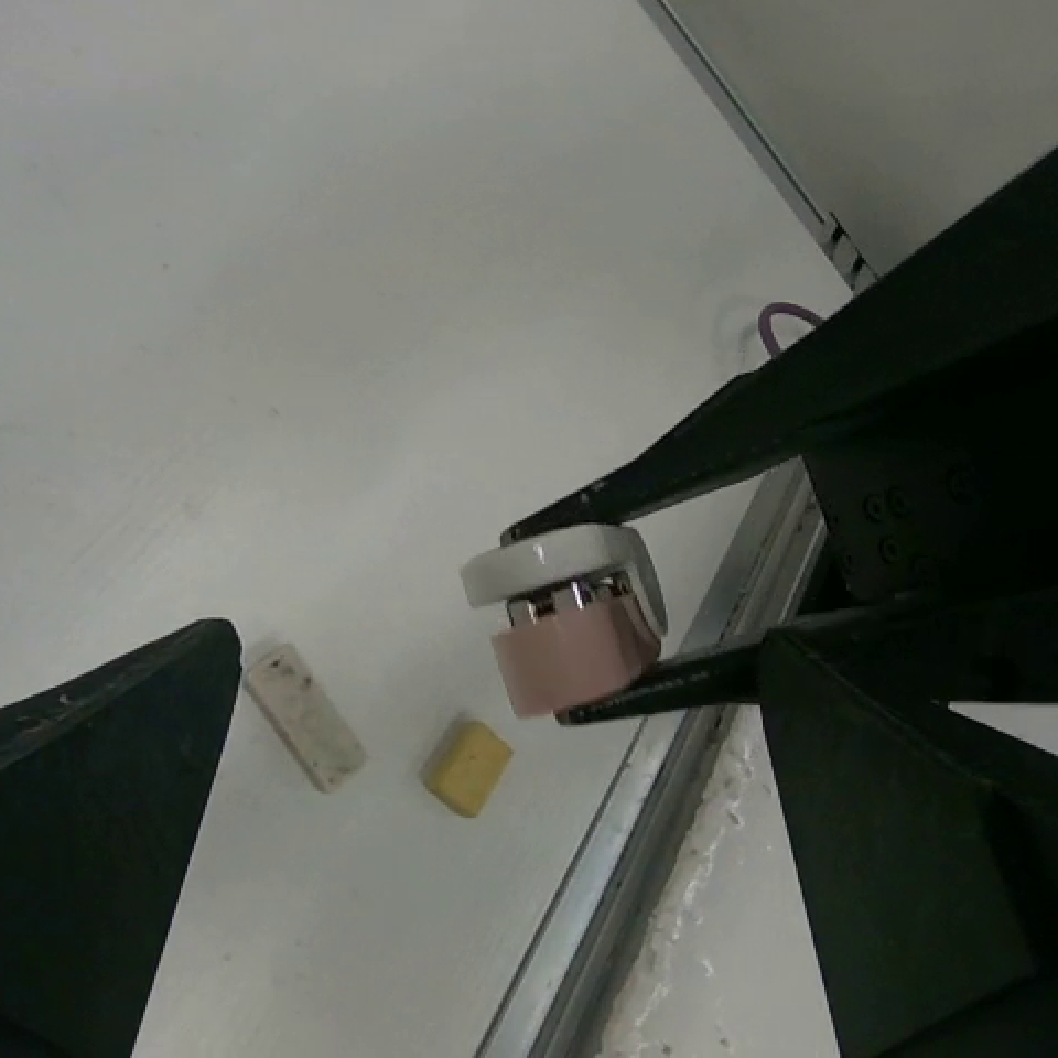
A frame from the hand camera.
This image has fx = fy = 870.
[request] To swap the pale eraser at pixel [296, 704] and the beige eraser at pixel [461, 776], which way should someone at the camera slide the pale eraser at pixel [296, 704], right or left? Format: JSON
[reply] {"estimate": "right"}
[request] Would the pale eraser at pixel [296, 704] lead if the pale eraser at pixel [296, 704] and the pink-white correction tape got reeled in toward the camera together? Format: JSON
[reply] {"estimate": "no"}
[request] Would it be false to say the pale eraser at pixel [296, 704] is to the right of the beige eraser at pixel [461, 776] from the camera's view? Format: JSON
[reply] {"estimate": "yes"}
